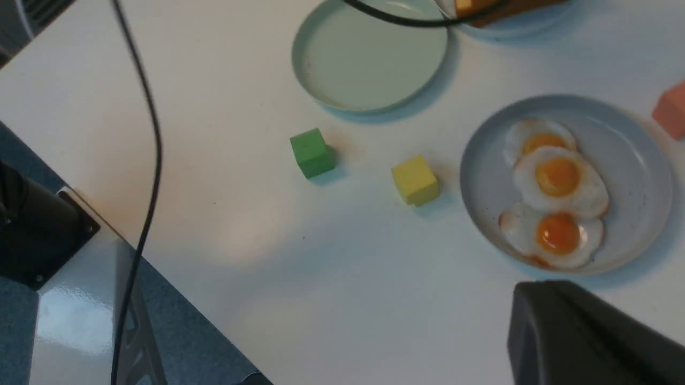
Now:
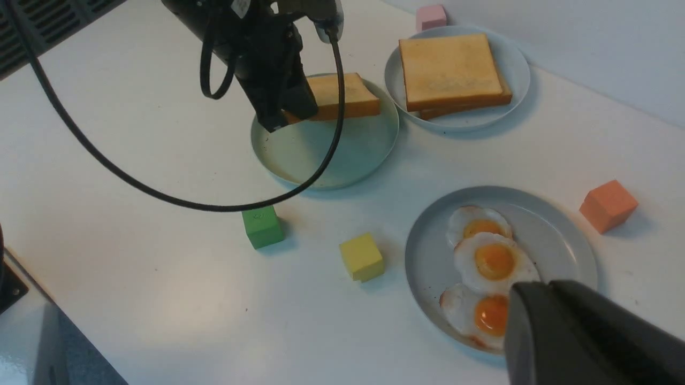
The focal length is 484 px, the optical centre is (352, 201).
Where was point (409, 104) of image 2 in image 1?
[458, 11]
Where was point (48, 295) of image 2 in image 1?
[117, 232]
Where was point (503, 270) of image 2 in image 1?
[568, 185]
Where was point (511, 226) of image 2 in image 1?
[575, 138]
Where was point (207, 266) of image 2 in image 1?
[262, 198]
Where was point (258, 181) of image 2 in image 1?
[305, 110]
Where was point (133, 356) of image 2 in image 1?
[202, 286]
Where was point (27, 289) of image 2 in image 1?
[98, 226]
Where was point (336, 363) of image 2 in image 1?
[395, 285]
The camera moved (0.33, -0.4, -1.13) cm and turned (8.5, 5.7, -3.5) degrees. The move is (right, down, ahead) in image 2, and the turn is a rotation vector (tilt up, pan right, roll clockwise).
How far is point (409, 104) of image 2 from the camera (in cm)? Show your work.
In image 1: (458, 11)
Lens distortion: small
Without the rotation = (458, 11) rotated by (-8.5, -5.7, 3.5) degrees = (413, 97)
Parallax in y = 97 - 104 = -7 px, too small to triangulate
Depth ~ 59.2 cm
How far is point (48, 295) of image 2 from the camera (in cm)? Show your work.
In image 1: (117, 232)
Lens distortion: small
Without the rotation = (117, 232) rotated by (-8.5, -5.7, 3.5) degrees = (45, 292)
Parallax in x = 45 - 48 = -3 px, too small to triangulate
Depth ~ 53.1 cm
